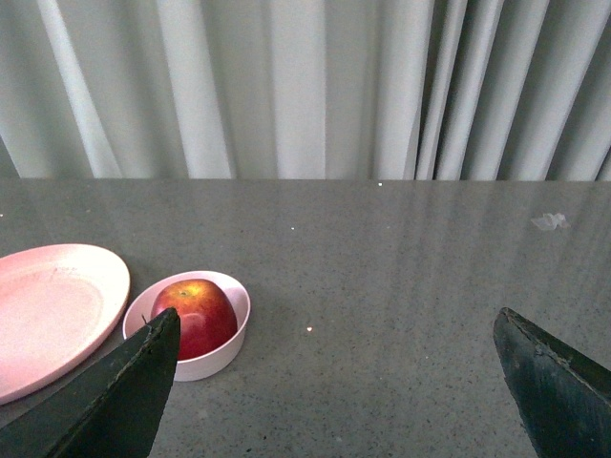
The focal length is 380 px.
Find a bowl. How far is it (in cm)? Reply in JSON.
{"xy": [217, 354], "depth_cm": 33.6}
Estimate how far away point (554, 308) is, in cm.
43.2
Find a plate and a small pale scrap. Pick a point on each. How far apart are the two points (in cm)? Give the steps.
Plate: pixel (52, 309), depth: about 43.1 cm
Small pale scrap: pixel (550, 221), depth: about 59.0 cm
Gap across the image: about 68.1 cm
Depth gap = 59.0 - 43.1 = 15.9 cm
Total distance = sqrt(gap across the image^2 + depth gap^2) = sqrt(68.1^2 + 15.9^2) = 69.9 cm
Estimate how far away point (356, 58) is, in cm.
60.8
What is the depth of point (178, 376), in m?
0.348
